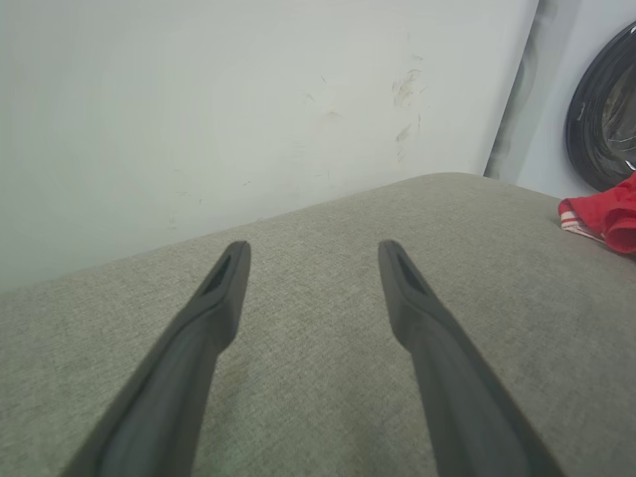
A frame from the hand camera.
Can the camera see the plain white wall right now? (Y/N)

Y

